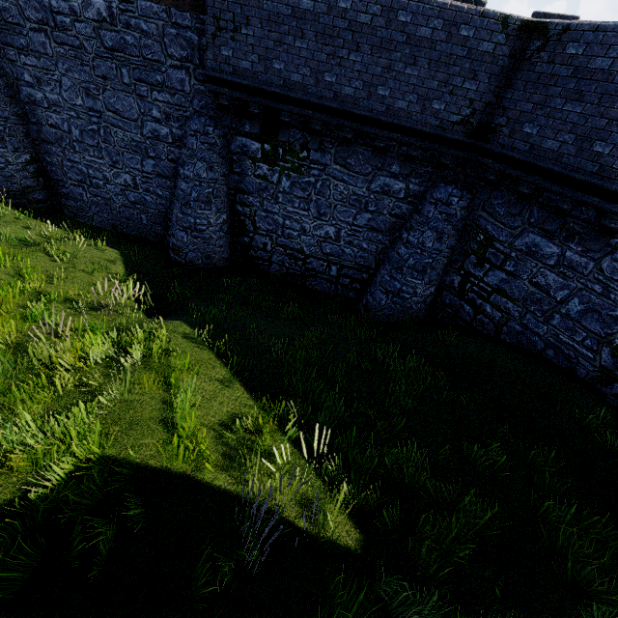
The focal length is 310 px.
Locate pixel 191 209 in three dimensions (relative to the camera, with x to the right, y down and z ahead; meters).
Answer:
(-4.16, -3.55, 10.96)

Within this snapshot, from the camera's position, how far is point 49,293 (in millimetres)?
8414

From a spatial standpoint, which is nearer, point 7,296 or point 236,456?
point 236,456

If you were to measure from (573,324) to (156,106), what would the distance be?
46.6 feet

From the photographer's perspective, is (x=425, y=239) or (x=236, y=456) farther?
(x=425, y=239)

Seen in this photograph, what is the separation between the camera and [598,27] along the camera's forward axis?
618 centimetres

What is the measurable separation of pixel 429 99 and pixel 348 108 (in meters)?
2.16

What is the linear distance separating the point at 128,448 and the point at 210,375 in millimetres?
2119

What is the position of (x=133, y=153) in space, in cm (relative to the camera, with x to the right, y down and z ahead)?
(-662, -589, 1167)

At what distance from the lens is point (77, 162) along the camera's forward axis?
492 inches

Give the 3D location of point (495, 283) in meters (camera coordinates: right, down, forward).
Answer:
(5.58, -0.76, 9.23)

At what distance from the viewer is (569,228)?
754 centimetres

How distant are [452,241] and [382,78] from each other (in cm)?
497

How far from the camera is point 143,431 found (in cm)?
483

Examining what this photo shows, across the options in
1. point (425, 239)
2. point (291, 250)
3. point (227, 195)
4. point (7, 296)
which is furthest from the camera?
point (291, 250)

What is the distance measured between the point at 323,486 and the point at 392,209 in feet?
28.7

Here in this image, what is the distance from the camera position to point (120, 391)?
5504 millimetres

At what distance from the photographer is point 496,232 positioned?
895 cm

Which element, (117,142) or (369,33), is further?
(117,142)

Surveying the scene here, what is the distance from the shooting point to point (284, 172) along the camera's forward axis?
1071cm

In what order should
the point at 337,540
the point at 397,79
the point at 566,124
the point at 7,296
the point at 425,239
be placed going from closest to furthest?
1. the point at 337,540
2. the point at 566,124
3. the point at 7,296
4. the point at 397,79
5. the point at 425,239

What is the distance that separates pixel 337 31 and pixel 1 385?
34.5 ft

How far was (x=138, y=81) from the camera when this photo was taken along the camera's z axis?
1023 centimetres
